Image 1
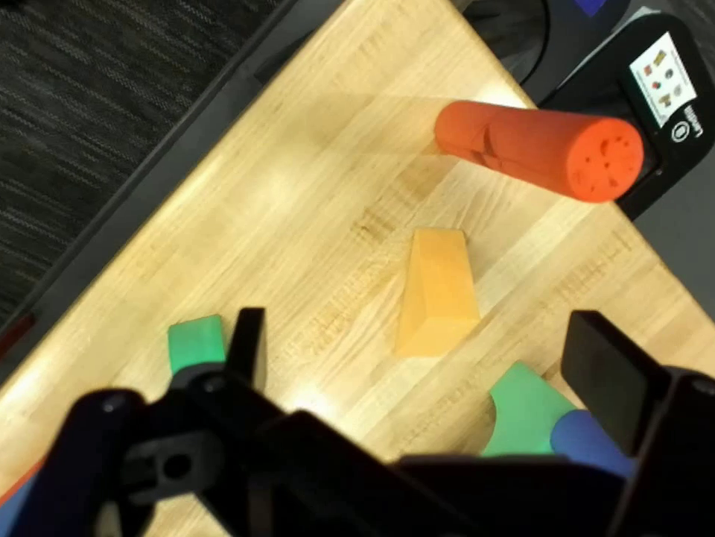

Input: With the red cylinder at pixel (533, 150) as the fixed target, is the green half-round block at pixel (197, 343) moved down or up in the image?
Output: up
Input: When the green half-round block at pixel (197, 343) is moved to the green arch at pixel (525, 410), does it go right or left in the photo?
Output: right
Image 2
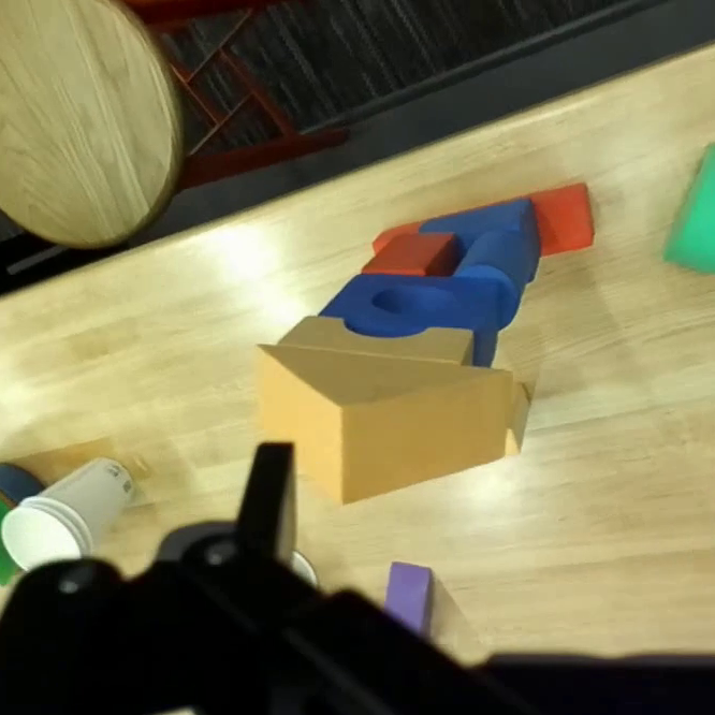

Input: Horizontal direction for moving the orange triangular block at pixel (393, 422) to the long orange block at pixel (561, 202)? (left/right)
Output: right
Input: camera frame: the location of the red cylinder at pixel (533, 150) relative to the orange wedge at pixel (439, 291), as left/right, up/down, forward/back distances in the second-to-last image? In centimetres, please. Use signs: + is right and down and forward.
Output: (1.8, -7.1, -11.4)
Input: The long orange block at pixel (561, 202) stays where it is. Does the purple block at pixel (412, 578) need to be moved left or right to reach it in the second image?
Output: right
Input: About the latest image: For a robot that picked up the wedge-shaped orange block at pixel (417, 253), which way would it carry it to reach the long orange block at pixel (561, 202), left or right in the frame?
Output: right
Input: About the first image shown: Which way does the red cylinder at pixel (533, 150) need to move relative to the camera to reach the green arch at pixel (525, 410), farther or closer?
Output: farther
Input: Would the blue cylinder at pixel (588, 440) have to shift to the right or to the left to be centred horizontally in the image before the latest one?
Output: left
